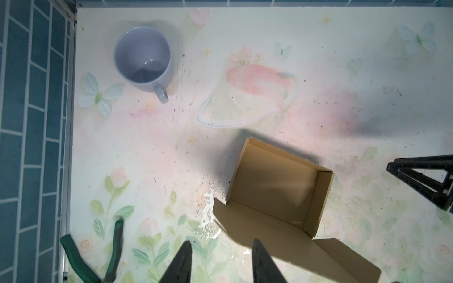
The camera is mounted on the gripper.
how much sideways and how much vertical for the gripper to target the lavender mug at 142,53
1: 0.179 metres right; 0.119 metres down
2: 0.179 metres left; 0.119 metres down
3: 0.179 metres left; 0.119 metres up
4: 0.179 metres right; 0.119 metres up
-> 3
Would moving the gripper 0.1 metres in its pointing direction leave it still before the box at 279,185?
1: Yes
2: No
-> 1
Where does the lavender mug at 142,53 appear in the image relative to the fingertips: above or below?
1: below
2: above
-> 2
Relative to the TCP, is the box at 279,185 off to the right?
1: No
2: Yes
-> 2
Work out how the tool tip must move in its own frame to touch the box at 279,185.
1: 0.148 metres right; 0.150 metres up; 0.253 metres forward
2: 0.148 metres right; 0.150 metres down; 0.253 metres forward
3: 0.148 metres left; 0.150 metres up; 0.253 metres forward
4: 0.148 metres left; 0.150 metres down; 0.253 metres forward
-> 2
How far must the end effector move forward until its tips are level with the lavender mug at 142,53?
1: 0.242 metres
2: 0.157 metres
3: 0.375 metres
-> 3
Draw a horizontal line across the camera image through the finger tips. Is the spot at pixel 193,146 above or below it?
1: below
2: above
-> 2
